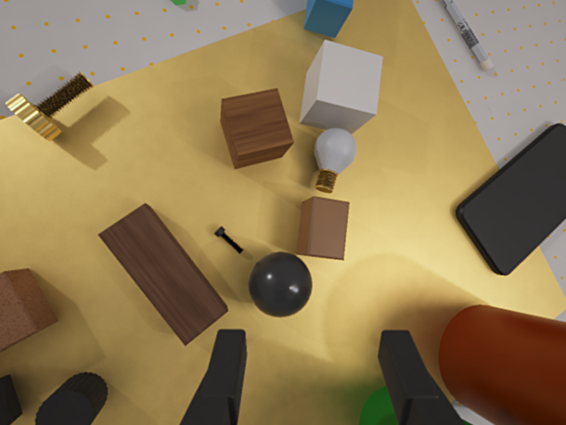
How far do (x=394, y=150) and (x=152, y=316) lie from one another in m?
0.22

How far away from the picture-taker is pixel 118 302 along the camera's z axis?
212 mm

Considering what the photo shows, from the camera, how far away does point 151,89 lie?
0.755 ft

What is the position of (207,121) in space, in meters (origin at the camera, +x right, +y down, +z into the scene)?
(-0.055, -0.067, 0.236)

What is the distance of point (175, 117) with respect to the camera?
9.12 inches

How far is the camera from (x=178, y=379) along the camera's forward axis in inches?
8.46

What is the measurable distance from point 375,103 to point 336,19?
79mm

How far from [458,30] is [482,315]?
0.25 m

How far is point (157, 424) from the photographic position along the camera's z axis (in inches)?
8.25

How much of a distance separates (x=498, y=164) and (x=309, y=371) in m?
0.24

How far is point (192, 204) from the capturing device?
0.749 ft

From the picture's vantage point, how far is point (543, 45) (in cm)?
31.5

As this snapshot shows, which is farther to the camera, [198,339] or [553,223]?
[553,223]

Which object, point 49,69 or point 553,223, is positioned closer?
point 49,69

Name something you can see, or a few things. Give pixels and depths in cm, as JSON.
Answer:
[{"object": "bulb", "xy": [333, 156], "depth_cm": 22.5}, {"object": "ball", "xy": [280, 284], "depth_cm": 19.3}, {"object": "cap", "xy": [72, 405], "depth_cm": 17.7}, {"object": "block", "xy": [323, 228], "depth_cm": 21.4}, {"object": "cube", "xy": [340, 88], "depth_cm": 21.4}, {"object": "bolt", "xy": [225, 237], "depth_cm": 22.5}]

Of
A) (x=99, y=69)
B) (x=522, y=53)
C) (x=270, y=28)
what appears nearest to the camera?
(x=99, y=69)

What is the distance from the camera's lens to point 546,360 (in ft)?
0.60

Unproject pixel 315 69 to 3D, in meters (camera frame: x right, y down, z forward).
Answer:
(0.023, -0.101, 0.227)
